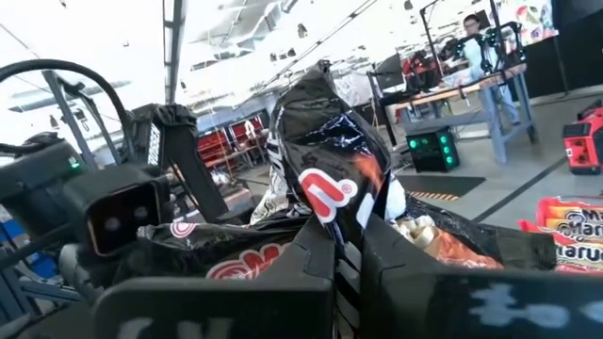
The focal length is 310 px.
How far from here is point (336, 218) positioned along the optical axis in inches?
3.44

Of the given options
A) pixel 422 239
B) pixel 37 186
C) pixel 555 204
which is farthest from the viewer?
pixel 555 204

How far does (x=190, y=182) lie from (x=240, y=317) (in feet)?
1.82

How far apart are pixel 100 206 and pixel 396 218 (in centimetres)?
18.7

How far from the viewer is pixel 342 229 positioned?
86 millimetres

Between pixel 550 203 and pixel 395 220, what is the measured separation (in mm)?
349

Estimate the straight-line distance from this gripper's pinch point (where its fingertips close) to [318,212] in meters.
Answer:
0.02

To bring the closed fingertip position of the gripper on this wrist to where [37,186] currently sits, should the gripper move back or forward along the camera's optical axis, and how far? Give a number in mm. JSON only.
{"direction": "forward", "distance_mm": 109}

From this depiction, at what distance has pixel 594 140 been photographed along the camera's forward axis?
2.21m

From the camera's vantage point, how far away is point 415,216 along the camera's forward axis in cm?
11.5

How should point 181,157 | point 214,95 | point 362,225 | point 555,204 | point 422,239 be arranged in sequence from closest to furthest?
point 362,225
point 422,239
point 555,204
point 181,157
point 214,95

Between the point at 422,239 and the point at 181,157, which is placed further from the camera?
the point at 181,157

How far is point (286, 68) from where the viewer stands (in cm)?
518.5

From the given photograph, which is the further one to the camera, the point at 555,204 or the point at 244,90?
the point at 244,90

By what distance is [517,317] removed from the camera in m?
0.04

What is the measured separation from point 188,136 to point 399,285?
0.53 meters

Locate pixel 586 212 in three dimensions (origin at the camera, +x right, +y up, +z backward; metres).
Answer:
(0.303, -0.044, -0.321)

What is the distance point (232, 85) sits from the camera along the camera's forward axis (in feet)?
16.48

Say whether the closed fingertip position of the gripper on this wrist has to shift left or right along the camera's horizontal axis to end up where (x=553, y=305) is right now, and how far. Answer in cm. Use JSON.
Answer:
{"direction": "right", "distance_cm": 1.9}

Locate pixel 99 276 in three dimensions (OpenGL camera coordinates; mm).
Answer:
(-138, -72, -208)

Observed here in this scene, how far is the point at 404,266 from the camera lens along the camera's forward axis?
62mm

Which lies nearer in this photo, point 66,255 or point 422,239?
point 422,239

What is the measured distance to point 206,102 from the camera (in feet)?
16.18

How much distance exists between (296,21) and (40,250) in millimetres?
5453

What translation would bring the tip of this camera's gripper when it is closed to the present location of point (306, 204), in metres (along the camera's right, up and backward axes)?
(-0.008, 0.008, 0.009)

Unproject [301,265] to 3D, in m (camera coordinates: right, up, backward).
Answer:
(0.000, -0.019, -0.064)

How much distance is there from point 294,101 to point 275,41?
5.48 metres
